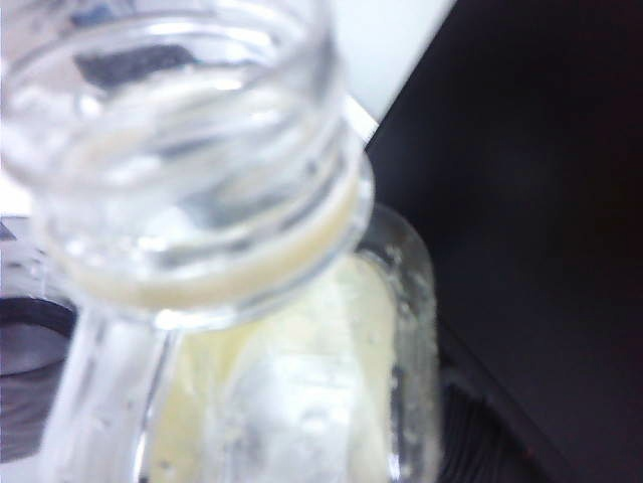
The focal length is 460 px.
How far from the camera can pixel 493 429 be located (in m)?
0.330

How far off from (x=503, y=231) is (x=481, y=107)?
0.212ft

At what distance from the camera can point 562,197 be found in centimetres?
21.4

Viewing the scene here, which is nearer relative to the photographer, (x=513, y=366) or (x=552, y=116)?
(x=552, y=116)

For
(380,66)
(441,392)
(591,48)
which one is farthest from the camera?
(380,66)

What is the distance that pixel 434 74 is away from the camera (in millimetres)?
242

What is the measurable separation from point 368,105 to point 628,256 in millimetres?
265

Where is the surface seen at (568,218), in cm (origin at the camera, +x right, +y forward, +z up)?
(11.2, 21.4, 1.0)

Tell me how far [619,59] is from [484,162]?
0.071 metres

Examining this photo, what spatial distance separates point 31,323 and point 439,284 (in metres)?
0.233

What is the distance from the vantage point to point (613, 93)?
18.8 centimetres

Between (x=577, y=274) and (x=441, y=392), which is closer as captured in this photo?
(x=577, y=274)

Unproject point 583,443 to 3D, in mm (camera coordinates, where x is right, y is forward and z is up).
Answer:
(133, 238, -105)

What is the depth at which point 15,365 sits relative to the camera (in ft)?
0.787

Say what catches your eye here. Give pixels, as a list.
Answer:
- bottle (201, 202)

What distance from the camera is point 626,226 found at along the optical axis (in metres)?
0.199

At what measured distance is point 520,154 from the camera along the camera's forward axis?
22.1 centimetres

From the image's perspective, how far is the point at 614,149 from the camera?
0.635ft
